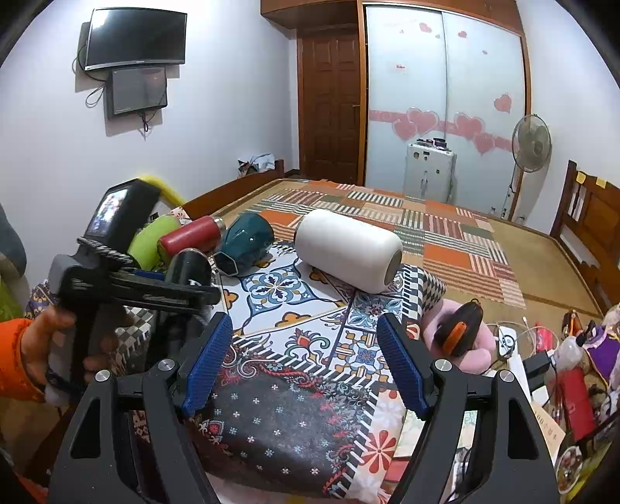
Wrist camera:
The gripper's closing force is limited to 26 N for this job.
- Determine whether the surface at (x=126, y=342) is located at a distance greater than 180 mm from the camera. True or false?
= true
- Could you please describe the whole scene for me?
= This is an indoor room with a patterned cloth in the foreground, where several cylindrical objects are lying. On the left, a hand in an orange sleeve holds a dark device, and the right side is cluttered with small items. In the background there are wall-mounted screens, a wooden door, sliding panels and a standing fan.
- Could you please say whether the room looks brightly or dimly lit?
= Brightly lit
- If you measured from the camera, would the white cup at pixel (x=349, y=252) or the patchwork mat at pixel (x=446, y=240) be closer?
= white cup
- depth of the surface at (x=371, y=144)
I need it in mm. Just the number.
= 1928
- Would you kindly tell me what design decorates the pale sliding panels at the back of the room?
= They are decorated with pink hearts and a pink horizontal band.
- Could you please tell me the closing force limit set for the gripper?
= 26 N
